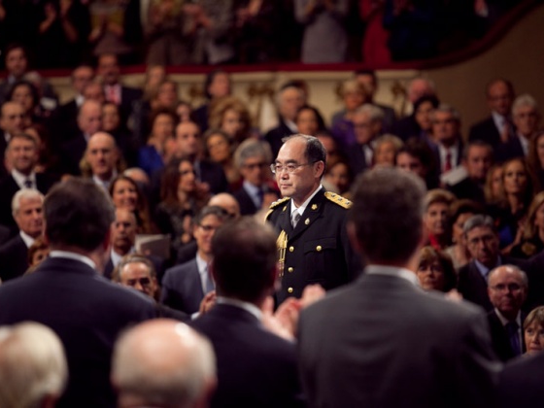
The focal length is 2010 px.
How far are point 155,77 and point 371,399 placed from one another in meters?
14.7

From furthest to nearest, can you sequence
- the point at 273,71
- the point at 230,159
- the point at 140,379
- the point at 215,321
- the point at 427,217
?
1. the point at 273,71
2. the point at 230,159
3. the point at 427,217
4. the point at 215,321
5. the point at 140,379

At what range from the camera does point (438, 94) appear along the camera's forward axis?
19913mm

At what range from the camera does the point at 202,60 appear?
2171cm

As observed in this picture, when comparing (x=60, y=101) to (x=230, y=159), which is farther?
(x=60, y=101)

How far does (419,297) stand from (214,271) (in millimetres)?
806

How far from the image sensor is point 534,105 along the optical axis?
55.8 ft

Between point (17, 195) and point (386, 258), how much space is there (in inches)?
352

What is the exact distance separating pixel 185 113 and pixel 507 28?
3.65 metres

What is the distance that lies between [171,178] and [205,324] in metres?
9.69

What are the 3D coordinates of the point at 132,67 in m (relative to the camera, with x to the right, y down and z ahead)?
(-1.51, -1.48, 21.69)

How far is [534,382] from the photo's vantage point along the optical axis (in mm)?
5521

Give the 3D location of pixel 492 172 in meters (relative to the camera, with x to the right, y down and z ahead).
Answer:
(1.69, -0.24, 15.42)

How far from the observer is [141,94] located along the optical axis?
2001 cm

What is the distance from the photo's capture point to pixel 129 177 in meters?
14.8

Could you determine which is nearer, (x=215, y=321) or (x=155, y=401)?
(x=155, y=401)

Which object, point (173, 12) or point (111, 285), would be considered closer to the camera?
point (111, 285)

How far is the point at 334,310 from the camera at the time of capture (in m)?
5.48

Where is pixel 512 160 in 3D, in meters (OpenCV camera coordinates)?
(1.81, -0.32, 15.07)

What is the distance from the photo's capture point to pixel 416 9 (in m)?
19.3

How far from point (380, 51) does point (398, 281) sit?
15.4 meters

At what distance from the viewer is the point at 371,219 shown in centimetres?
539

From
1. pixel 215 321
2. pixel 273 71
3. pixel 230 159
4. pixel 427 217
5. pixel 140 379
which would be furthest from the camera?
pixel 273 71
